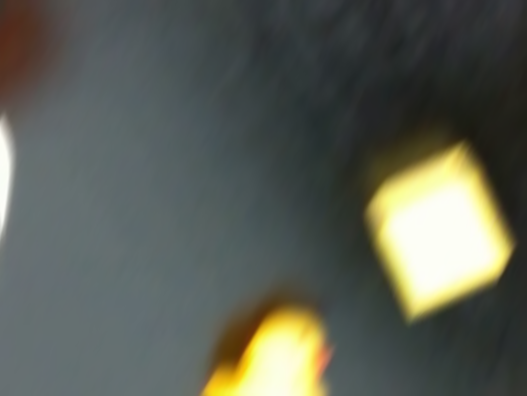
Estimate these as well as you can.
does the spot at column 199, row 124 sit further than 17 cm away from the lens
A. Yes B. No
A. Yes
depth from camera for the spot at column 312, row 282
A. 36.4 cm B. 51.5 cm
A. 36.4 cm
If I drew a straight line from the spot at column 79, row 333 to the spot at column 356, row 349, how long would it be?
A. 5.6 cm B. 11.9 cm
B. 11.9 cm
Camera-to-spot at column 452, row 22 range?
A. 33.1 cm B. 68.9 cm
A. 33.1 cm
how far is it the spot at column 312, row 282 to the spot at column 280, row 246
2.1 cm
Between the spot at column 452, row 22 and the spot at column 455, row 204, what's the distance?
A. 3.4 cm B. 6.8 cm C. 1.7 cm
B. 6.8 cm
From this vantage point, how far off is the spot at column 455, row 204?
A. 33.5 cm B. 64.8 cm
A. 33.5 cm
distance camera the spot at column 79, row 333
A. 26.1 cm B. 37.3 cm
B. 37.3 cm
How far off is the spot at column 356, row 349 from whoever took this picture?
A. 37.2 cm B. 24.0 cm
A. 37.2 cm
